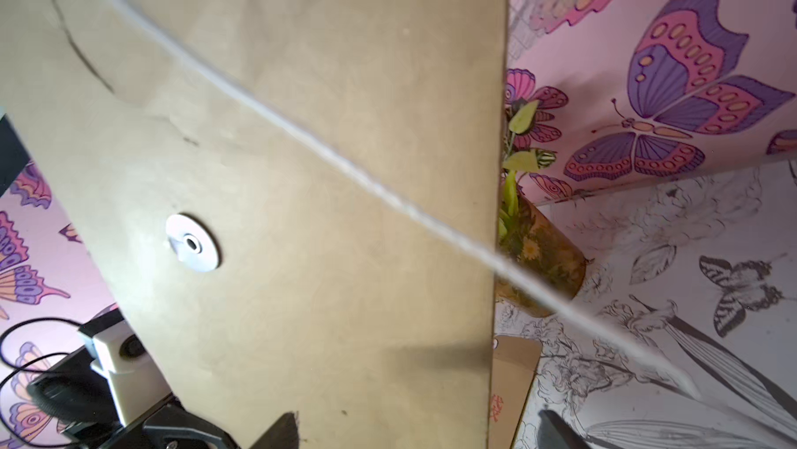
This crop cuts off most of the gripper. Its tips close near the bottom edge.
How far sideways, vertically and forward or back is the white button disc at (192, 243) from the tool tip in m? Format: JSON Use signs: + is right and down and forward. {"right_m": -0.106, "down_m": -0.032, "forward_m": 0.064}
